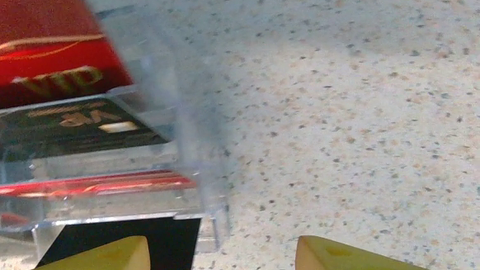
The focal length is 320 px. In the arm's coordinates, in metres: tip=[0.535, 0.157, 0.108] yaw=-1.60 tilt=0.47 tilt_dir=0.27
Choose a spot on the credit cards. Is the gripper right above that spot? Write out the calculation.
Credit cards: at (27, 39)
Spot straight below the gripper: (245, 192)
Gap right in the picture ≈ -0.053 m
Gap up in the picture ≈ 0.061 m
Picture right, in the arm's axes = (cos(yaw), sin(yaw)) = (cos(-1.60), sin(-1.60)) = (-0.029, -1.000)
Picture up, in the arm's axes = (-sin(yaw), cos(yaw)) = (1.000, -0.029)
Move = gap right * picture right + gap up * picture up = -0.053 * (-0.029, -1.000) + 0.061 * (1.000, -0.029) = (0.063, 0.051) m
New position = tip + move = (0.535, 0.157) + (0.063, 0.051) = (0.598, 0.208) m
Length of the move = sqrt(0.063^2 + 0.051^2) = 0.081 m
Lined up (within 0.02 m)? 0.081 >= 0.02, so no
